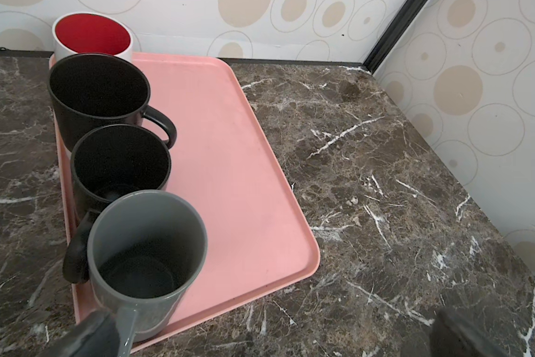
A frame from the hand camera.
- Is the pixel column number of the upright grey mug higher than that of the image's centre column?
- No.
- Of the two upright gridlines in a rule-of-thirds overlay, which one, right or left, is closer to the upright grey mug?
- Left.
